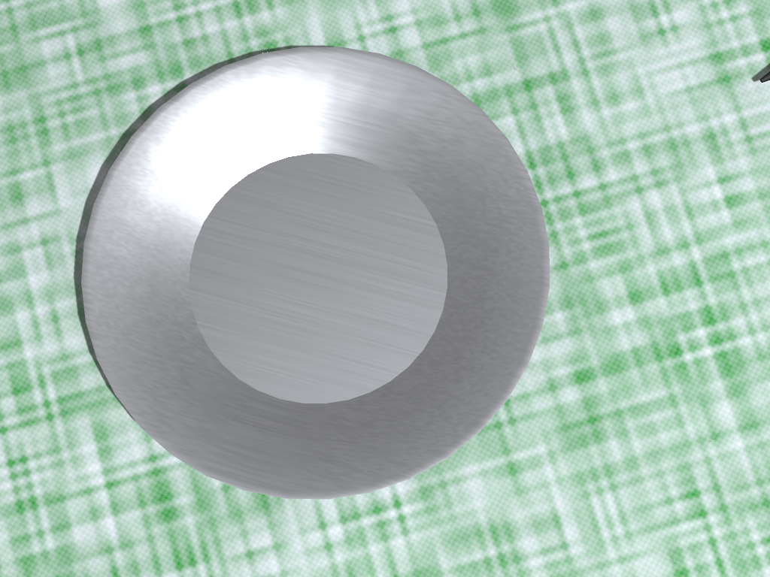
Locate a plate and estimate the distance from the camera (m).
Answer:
(315,273), 0.641 m

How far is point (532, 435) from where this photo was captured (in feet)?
2.055

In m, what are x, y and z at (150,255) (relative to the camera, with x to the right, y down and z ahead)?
(-0.091, -0.013, 0.639)

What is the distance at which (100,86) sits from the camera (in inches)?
26.32

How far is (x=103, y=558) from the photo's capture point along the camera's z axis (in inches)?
24.44

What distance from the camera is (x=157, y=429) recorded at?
612 mm

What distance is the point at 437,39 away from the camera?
668mm

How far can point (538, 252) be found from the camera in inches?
24.55

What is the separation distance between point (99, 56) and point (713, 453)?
0.959 ft

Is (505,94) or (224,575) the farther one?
(505,94)

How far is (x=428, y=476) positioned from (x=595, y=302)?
9.4 centimetres

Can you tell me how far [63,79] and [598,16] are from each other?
220 millimetres

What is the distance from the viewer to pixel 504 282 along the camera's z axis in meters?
0.627

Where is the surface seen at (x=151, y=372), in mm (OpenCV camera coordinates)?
(-89, 32, 623)

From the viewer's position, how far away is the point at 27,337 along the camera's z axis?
2.111ft

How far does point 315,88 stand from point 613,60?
0.121 meters
